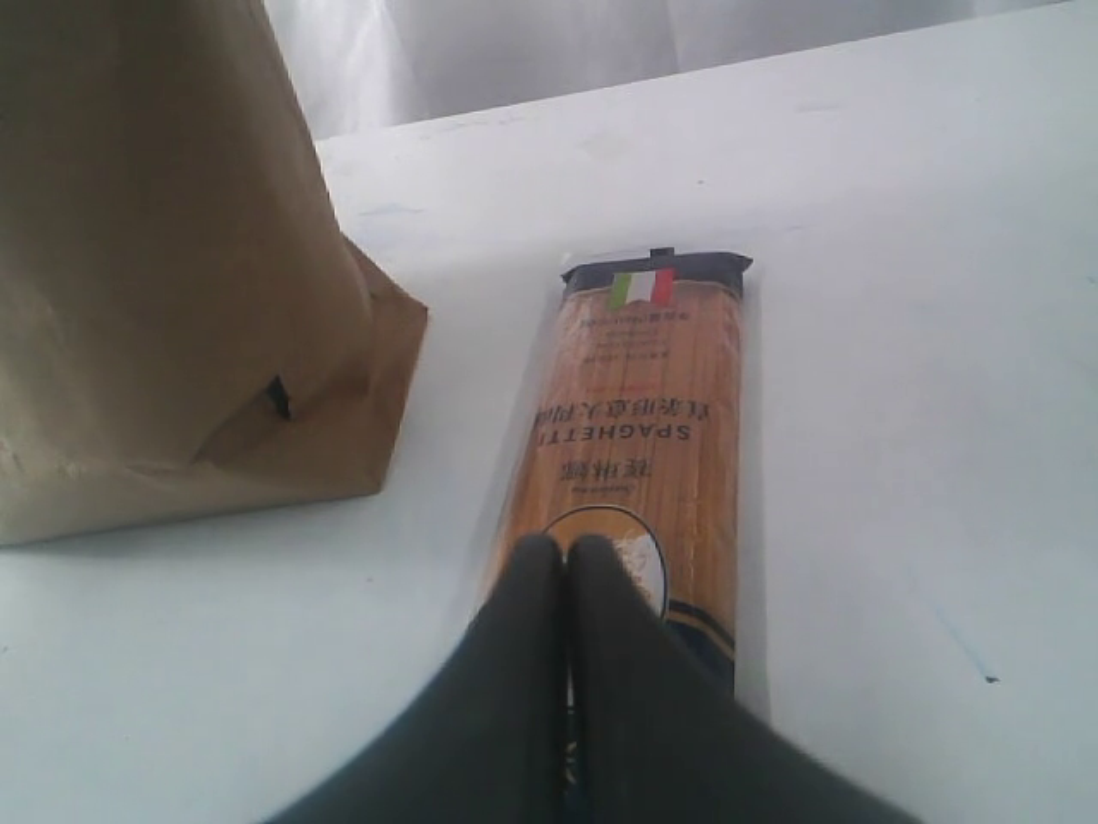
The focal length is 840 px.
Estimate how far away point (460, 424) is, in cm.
42.5
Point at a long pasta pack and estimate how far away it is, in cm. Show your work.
Position in the image: (630, 455)
Edge pixels: (522, 461), (736, 470)
Span in the image = √((736 - 522)² + (470 - 461)²) = 214 px
Physical span ≈ 9.0 cm
Depth = focal length · physical span / span in the image = 840 · 9.0 / 214 = 35.3 cm
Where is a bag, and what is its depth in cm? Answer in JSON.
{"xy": [208, 356], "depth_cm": 33.1}
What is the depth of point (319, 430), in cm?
38.8
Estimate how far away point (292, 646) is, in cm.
33.7
